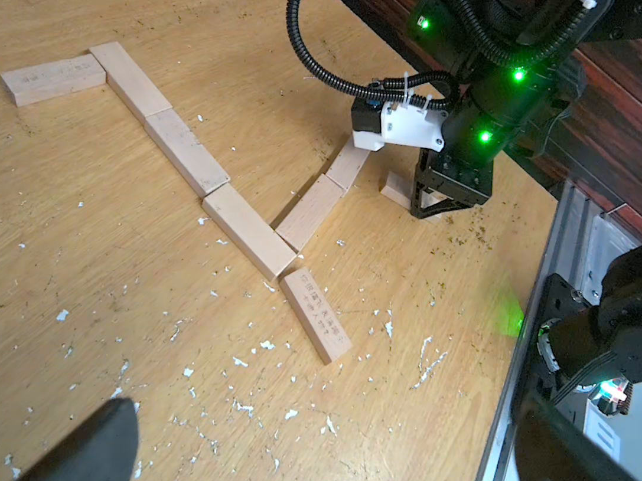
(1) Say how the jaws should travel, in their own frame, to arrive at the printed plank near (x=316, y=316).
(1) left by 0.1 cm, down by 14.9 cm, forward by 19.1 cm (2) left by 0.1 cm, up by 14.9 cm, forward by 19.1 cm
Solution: (1) left by 0.1 cm, down by 14.9 cm, forward by 19.1 cm
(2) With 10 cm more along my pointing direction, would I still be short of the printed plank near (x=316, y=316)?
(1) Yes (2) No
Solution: (1) Yes
